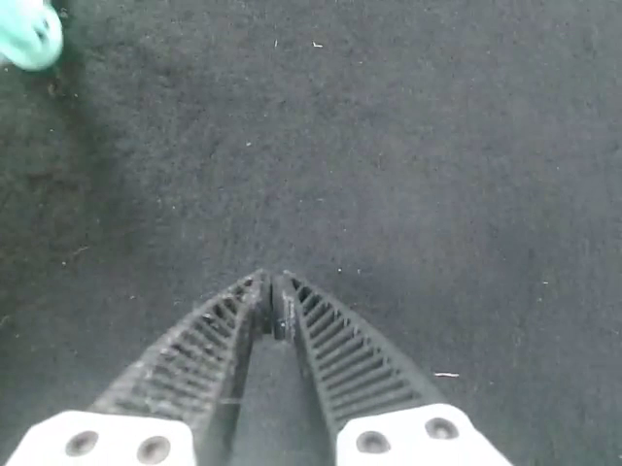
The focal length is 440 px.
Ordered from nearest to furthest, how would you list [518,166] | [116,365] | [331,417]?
[331,417] < [116,365] < [518,166]

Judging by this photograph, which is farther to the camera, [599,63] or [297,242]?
[599,63]

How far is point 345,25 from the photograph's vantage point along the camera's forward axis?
0.655ft

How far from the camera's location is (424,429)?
0.077 m

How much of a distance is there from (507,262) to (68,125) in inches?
7.09

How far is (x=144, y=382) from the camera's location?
88 millimetres

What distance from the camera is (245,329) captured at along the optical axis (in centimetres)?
10.9

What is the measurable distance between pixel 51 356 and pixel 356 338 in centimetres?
10.7

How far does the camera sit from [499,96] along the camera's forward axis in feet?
0.646

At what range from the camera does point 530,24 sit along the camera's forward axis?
8.30 inches

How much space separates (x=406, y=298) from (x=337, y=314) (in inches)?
2.48

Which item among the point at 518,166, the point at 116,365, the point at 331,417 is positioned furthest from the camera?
the point at 518,166

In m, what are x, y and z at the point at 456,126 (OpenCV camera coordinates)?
(0.065, -0.043, 0.190)

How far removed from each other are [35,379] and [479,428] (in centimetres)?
15.2

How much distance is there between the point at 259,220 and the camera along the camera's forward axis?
0.554 feet

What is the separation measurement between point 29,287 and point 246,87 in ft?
0.364

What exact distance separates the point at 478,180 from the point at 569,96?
0.064 meters

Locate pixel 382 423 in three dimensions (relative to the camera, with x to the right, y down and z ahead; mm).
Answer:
(13, 34, 78)

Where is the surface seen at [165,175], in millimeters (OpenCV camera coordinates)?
(-54, -20, 170)

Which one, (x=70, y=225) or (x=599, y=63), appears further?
(x=599, y=63)

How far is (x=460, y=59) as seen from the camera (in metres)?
0.201

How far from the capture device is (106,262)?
0.158 m

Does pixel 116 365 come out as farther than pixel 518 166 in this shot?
No
